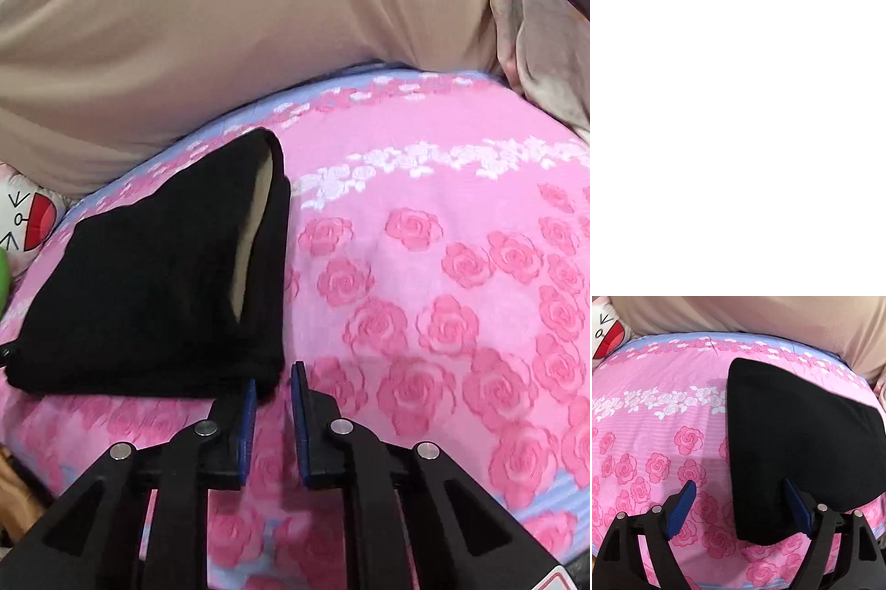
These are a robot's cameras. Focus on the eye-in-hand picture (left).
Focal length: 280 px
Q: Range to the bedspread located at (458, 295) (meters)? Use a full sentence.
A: Measured from the camera, the bedspread located at (458, 295) is 0.123 meters away.
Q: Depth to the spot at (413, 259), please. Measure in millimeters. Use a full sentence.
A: Relative to the camera, the spot at (413, 259) sits at a depth of 145 millimeters.
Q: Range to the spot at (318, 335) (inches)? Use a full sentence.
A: The range from the camera to the spot at (318, 335) is 5.3 inches.
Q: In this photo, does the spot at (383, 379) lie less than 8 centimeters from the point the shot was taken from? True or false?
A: False
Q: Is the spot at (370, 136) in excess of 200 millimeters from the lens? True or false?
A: True
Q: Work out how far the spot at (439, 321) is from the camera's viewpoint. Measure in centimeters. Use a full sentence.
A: The camera is separated from the spot at (439, 321) by 11.9 centimeters.
